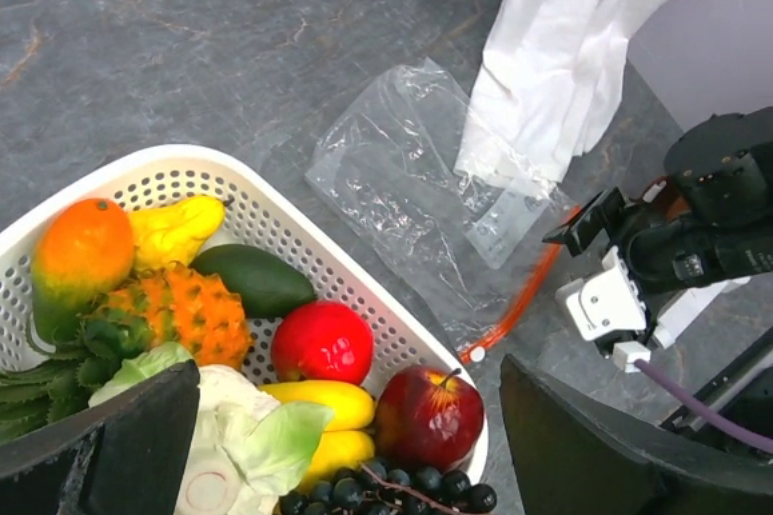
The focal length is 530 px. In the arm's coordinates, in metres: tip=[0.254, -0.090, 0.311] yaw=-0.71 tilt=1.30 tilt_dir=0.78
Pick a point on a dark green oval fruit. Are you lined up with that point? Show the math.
Dark green oval fruit: at (270, 287)
Where the gripper would land, going straight down: (274, 450)
Gap right in the image ≈ 0.000 m
Gap up in the image ≈ 0.138 m
Image right, in the arm's axes = (cos(yaw), sin(yaw)) = (cos(-0.71), sin(-0.71)) = (0.758, -0.652)
Image up, in the arm's axes = (-sin(yaw), cos(yaw)) = (0.652, 0.758)
Move = gap right * image right + gap up * image up = 0.000 * (0.758, -0.652) + 0.138 * (0.652, 0.758) = (0.090, 0.105) m
Target = tip + move = (0.254, -0.090) + (0.090, 0.105) = (0.344, 0.015) m
Length of the move = sqrt(0.090^2 + 0.105^2) = 0.138 m
Lined up (within 0.02 m)? 0.138 >= 0.02, so no
